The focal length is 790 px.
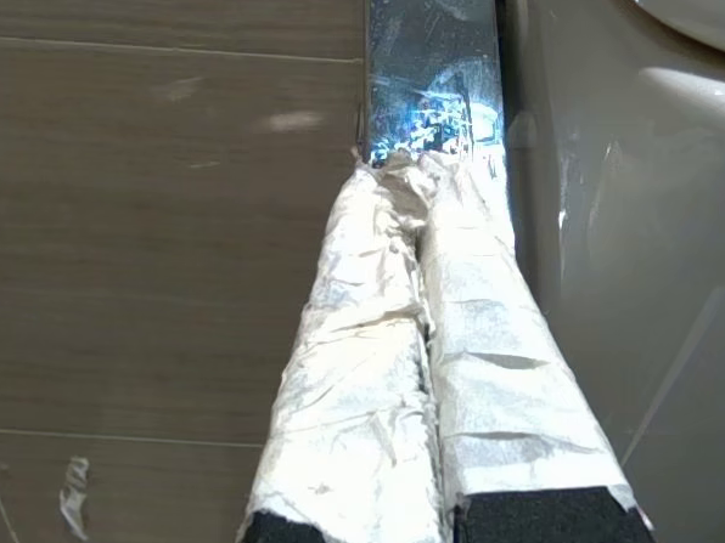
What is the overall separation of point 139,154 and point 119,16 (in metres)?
0.082

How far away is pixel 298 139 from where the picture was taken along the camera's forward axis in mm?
441

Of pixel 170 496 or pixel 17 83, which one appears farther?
pixel 170 496

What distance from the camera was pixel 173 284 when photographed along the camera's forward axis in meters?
0.506

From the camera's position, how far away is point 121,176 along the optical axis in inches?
17.80

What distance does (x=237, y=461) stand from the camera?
627 millimetres

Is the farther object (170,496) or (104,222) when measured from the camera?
(170,496)

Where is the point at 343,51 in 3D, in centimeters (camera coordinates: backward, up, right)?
(-40.9, 11.6, -1.0)

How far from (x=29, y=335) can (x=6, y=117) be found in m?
0.171

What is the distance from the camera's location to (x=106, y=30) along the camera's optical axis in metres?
0.395

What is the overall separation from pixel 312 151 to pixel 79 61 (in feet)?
0.440

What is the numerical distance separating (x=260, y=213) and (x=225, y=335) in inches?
4.21

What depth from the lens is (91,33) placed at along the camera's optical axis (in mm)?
395

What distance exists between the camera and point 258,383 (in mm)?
569

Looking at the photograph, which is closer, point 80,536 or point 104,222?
point 104,222

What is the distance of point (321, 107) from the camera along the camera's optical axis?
429 mm

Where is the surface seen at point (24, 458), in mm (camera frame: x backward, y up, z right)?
(-619, -147, -266)
